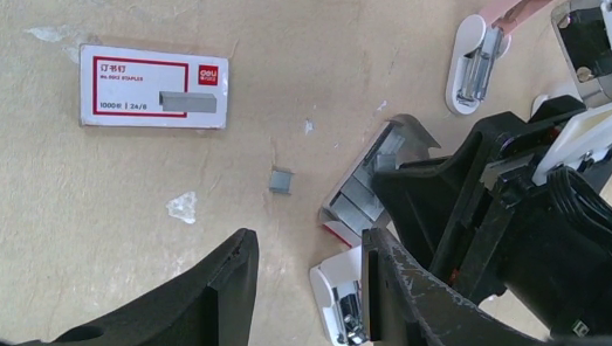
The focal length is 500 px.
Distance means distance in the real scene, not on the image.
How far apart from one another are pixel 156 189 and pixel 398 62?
0.554ft

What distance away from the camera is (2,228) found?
0.241m

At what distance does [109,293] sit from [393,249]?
0.193 m

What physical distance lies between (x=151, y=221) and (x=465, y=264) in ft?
0.523

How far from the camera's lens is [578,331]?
0.186 meters

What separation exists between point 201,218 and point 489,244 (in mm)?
154

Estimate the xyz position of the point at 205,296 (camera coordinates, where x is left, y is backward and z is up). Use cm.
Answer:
(1.8, -9.3, -2.2)

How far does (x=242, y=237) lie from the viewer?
13.5 cm

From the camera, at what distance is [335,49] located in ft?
0.990

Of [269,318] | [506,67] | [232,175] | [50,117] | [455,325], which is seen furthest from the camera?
[506,67]

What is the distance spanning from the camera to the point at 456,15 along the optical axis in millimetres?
338

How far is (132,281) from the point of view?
0.270 metres

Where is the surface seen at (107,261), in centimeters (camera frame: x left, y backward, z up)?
(10.0, -26.3, -4.4)

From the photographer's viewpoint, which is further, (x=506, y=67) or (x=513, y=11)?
(x=506, y=67)

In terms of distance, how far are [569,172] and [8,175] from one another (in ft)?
0.804

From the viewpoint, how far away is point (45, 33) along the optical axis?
23.6 centimetres

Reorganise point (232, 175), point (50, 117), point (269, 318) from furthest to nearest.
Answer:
point (269, 318) → point (232, 175) → point (50, 117)

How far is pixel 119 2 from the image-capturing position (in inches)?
9.76

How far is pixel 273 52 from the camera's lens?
0.285 meters

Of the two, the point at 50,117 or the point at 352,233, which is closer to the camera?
the point at 50,117

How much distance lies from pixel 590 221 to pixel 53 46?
0.246 m

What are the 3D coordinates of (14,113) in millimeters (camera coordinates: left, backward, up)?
(132, -236, 27)

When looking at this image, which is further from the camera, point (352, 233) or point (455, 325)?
point (352, 233)
